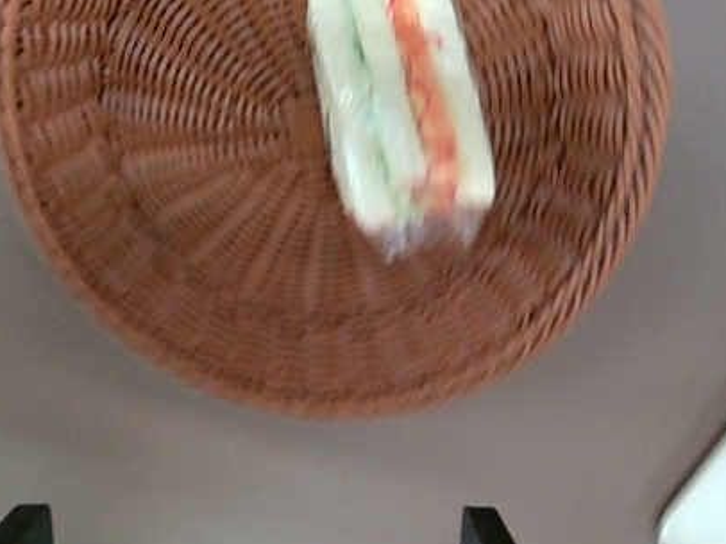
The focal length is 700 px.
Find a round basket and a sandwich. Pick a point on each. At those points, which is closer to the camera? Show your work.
Round basket: pixel (222, 197), depth ≈ 36.5 cm
Sandwich: pixel (392, 68), depth ≈ 23.9 cm
Comparison: 23.9 < 36.5
Closer to the camera: sandwich
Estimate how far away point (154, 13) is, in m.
0.324
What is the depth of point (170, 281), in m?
0.374
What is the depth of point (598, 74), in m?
0.290
